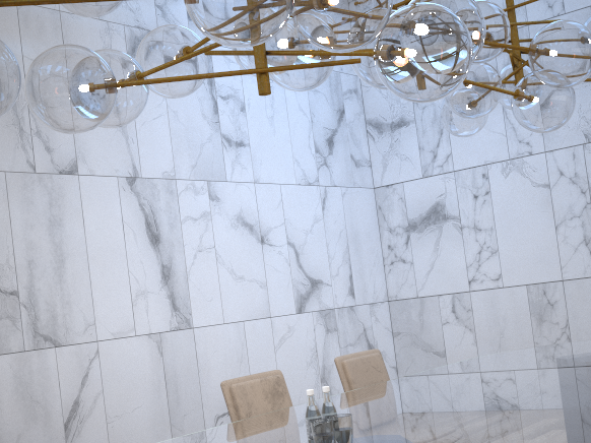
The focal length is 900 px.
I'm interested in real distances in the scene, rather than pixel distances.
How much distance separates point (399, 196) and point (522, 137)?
1513 millimetres

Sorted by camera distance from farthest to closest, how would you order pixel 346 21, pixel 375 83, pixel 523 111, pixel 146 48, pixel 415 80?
pixel 523 111 → pixel 146 48 → pixel 375 83 → pixel 415 80 → pixel 346 21

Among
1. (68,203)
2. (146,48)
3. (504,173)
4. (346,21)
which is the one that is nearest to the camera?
(346,21)

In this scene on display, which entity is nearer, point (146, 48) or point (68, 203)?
point (146, 48)

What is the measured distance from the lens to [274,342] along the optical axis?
27.0ft

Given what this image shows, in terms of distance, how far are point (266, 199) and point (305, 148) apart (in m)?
0.87

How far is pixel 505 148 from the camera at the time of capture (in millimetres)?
8952

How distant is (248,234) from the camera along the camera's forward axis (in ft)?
26.8

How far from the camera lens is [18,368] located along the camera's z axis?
6.12 m

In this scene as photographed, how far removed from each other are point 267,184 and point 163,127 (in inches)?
52.1

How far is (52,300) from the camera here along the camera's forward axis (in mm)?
6423

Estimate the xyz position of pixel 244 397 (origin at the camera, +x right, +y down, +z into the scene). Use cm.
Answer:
(-27, 92, 465)

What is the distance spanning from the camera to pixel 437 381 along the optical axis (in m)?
4.80

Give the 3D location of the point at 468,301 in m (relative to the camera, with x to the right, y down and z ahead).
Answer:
(1.78, 0.82, 9.20)

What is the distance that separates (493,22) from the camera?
13.2 ft

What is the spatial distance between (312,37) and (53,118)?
35.6 inches

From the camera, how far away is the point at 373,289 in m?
9.61

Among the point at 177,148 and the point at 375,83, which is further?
the point at 177,148

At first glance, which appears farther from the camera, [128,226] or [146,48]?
[128,226]

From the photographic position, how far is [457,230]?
30.4 ft

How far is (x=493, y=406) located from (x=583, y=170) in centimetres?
539

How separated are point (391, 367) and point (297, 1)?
7.63 meters

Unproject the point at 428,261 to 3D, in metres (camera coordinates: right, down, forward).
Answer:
(1.40, 0.43, 9.50)
